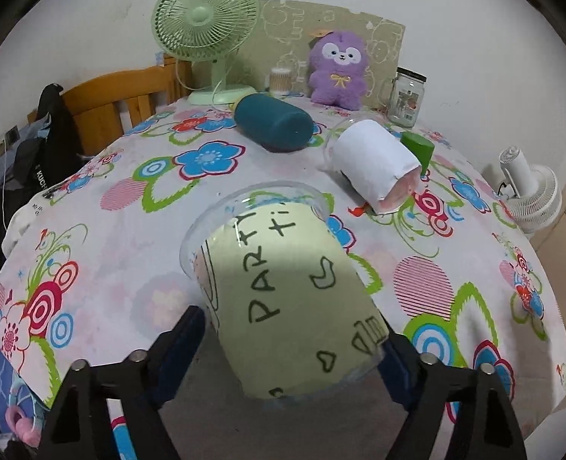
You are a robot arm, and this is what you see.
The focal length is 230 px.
**If you measured straight from the point at x=339, y=101 to the point at x=311, y=144 with a ruler, what would you get (inches)?**
10.8 in

**What is the distance between the point at x=90, y=272 and the point at x=444, y=99, measured point to point (inches)?**
32.9 in

**Please report the distance between the lens and the point at x=339, y=101. Use inches.**
18.6 in

**Say the depth of the point at x=459, y=266. Use inches.**
6.4 in

**what depth is the point at x=311, y=144 at
Use inches.**
11.7 in

**Please tell me whether the point at x=444, y=99 or the point at x=273, y=335 is farther from the camera.**
the point at x=444, y=99

**depth of the point at x=460, y=335
Use inches.**
4.6 in

